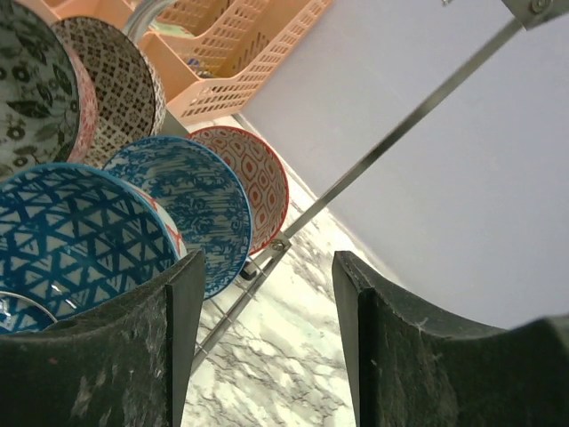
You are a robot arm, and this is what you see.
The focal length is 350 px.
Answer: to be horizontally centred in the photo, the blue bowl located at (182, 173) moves right.
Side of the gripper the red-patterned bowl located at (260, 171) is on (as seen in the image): left
